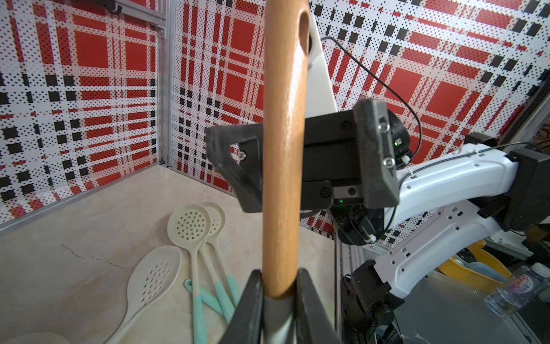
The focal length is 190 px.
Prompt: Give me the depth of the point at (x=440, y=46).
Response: 474 millimetres, roughly.

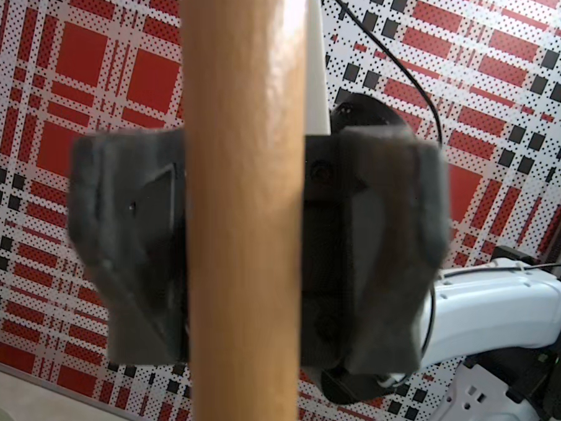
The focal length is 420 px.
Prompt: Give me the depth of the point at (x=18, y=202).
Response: 646 millimetres, roughly.

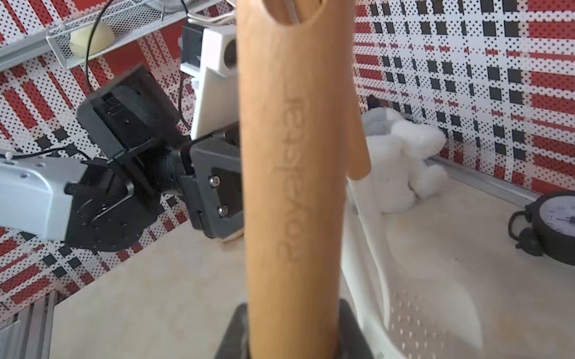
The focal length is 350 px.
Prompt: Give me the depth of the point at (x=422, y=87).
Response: 653 millimetres, roughly.

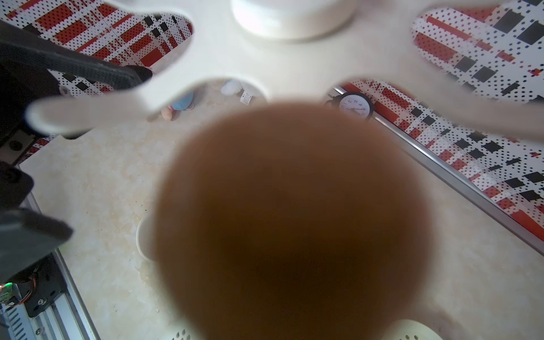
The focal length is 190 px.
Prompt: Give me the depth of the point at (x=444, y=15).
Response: 293 millimetres, roughly.

